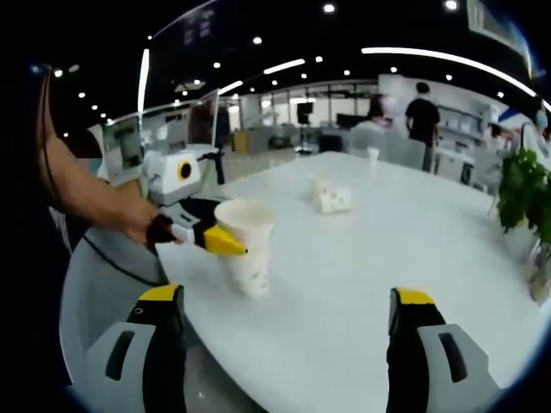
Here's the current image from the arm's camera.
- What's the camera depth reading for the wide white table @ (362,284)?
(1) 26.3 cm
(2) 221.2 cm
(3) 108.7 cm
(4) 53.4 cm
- (1)
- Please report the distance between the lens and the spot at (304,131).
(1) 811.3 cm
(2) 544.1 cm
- (2)
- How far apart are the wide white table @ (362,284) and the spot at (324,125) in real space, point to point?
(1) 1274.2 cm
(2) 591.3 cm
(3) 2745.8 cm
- (2)
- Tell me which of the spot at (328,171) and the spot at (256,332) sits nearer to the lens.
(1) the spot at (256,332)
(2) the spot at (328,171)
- (1)
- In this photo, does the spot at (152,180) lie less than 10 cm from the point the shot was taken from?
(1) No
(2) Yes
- (1)
